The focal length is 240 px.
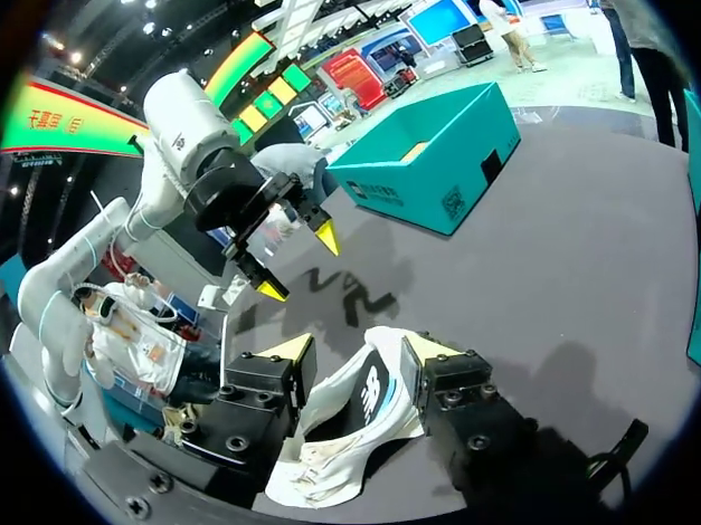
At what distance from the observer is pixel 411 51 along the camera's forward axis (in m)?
4.879

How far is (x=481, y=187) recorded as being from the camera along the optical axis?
1.120 feet

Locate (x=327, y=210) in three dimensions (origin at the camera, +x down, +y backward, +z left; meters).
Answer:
(-0.179, -0.803, 0.082)

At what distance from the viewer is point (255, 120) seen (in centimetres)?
595.4

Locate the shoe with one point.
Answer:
(351, 435)

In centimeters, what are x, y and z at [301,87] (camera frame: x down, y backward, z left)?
(-546.1, -586.0, 161.0)

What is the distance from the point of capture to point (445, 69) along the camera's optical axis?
4.262 m

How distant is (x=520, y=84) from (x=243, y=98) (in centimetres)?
722.4

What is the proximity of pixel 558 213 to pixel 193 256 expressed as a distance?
5.713 metres

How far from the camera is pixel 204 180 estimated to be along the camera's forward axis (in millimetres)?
178

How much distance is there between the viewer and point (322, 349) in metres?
0.381

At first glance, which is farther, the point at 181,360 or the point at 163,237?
the point at 163,237

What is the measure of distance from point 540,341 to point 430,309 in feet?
0.489

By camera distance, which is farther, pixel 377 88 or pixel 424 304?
pixel 377 88

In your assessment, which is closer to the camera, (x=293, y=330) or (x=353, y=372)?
(x=353, y=372)

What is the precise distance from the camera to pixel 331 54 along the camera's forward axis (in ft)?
17.782

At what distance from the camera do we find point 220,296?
1.880m

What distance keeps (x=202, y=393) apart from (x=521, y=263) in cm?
148.4
